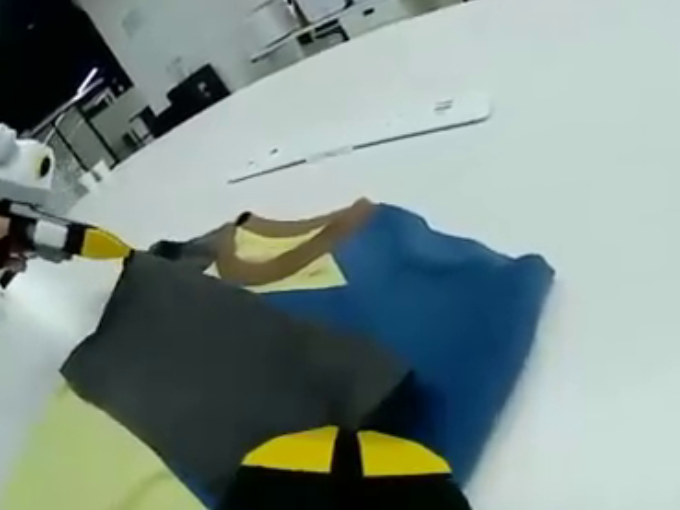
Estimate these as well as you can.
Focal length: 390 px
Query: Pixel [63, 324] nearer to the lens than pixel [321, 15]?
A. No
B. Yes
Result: B. Yes
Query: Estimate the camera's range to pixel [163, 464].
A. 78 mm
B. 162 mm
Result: B. 162 mm
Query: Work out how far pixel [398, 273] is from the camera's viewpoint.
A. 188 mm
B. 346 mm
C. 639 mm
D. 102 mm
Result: A. 188 mm
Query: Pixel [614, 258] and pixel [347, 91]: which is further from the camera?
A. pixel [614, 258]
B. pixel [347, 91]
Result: B. pixel [347, 91]
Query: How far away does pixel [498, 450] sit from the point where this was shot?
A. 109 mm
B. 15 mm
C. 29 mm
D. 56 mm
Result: A. 109 mm
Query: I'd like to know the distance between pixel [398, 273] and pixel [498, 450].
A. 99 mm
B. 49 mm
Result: A. 99 mm
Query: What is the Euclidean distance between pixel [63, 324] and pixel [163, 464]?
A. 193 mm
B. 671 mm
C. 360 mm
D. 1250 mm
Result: C. 360 mm
